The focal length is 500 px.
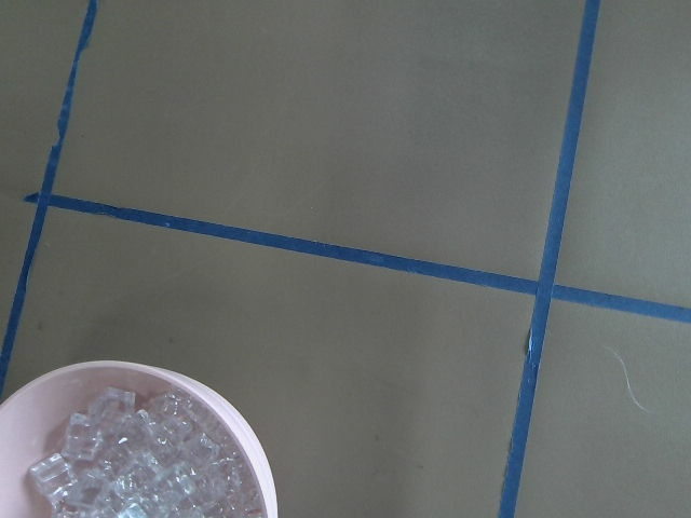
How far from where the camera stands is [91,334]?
0.398 meters

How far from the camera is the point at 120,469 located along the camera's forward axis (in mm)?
338

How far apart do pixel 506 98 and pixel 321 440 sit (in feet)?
0.942

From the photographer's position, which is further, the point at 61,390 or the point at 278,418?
the point at 278,418

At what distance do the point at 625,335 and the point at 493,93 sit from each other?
19.6 centimetres

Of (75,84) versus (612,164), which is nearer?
(612,164)

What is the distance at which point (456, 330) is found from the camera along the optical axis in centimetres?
35.9

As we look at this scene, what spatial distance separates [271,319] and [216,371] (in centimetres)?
5.8

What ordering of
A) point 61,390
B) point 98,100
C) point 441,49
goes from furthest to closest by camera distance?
point 98,100 → point 441,49 → point 61,390

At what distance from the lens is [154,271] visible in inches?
15.58

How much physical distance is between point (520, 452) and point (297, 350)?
0.173m

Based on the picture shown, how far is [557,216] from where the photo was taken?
35.7 centimetres

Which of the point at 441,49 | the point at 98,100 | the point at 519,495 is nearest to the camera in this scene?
the point at 519,495

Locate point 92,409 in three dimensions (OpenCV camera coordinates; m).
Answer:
(-0.178, 0.106, 0.348)

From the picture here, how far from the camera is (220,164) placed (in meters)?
0.397

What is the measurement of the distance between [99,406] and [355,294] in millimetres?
196

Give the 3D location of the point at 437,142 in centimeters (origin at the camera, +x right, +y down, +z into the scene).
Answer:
(6.8, -8.6, 37.4)

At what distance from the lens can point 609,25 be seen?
14.39 inches

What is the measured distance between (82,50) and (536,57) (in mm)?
371

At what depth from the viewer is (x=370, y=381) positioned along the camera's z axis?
0.364 m

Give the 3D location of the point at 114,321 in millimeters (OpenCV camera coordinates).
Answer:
(-184, 51, 396)

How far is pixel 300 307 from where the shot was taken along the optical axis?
377 millimetres
